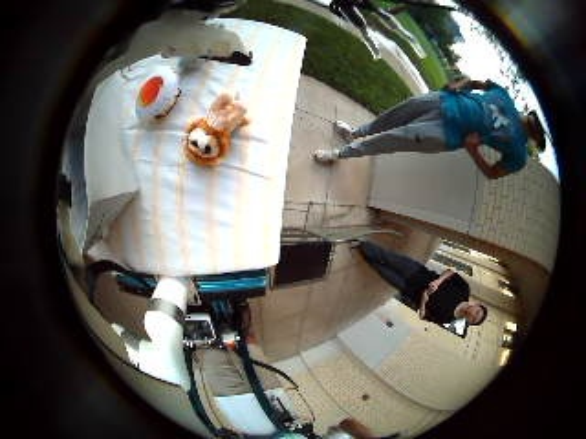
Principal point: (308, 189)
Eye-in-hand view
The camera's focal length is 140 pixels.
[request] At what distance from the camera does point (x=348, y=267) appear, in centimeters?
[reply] About 171.3 cm.
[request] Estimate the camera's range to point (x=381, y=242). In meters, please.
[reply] About 1.994 m.
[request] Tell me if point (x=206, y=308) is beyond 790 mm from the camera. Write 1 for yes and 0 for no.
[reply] 0
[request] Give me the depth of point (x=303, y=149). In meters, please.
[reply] About 1.120 m.
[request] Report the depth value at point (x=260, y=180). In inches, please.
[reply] About 11.6 in.
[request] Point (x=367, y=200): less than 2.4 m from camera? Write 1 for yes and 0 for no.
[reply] 1
